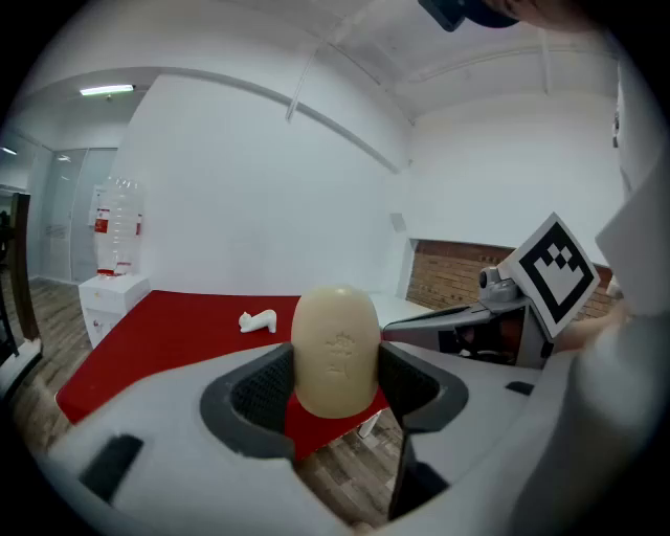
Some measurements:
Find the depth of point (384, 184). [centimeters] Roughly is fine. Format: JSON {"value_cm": 152}
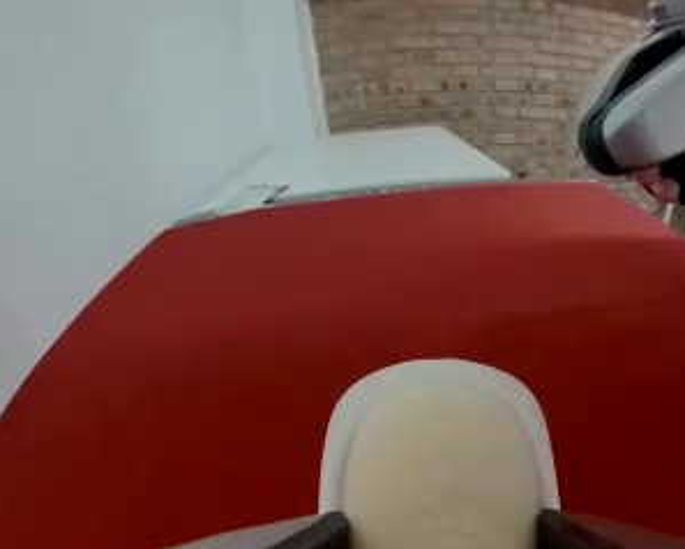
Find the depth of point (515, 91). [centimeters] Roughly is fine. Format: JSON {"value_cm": 142}
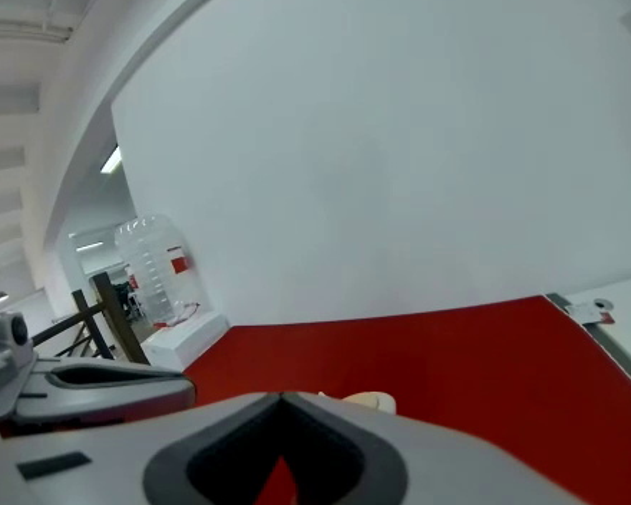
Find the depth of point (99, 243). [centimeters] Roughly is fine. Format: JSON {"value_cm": 302}
